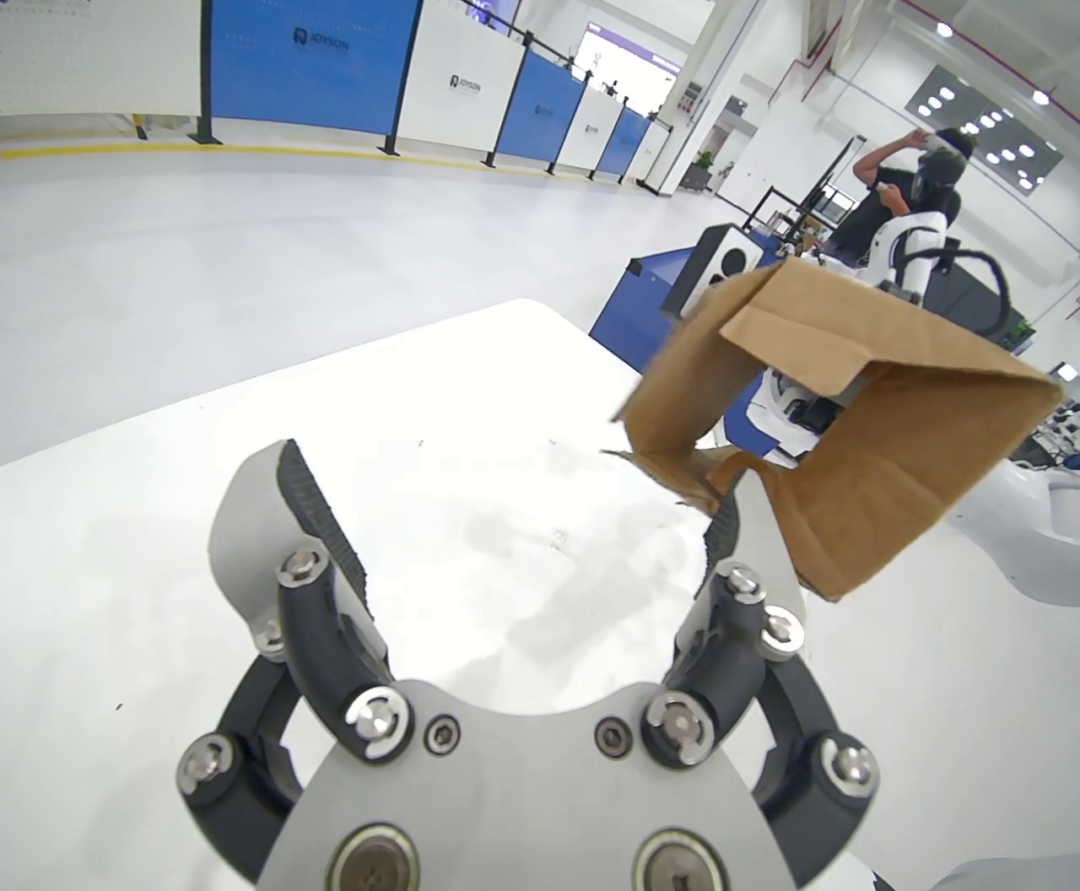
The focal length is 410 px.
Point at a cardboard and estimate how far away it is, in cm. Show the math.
Position in the image: (947, 403)
Opposite edges: (688, 315), (955, 500)
Span in pixels = sqrt((955 - 688)**2 + (500 - 315)**2) = 325 px
Real span ~ 8.4 cm
Depth = focal length * real span / span in pixels = 410 * 8.4 / 325 = 10.6 cm
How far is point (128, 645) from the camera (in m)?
0.214
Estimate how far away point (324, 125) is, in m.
2.697
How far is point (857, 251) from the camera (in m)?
2.016
